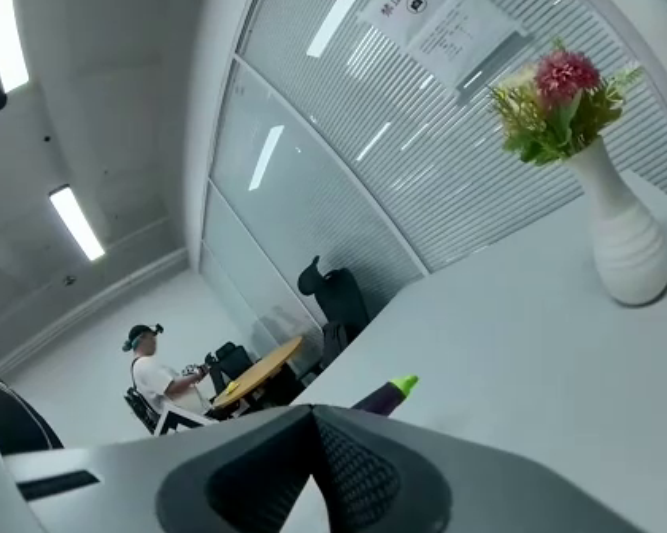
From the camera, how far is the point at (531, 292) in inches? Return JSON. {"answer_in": 16.2}
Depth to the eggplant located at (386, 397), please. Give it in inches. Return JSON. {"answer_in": 10.0}
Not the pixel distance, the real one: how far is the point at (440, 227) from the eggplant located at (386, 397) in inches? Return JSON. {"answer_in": 34.6}
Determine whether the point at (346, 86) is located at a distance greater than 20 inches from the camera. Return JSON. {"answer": true}
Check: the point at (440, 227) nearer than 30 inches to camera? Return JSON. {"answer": false}
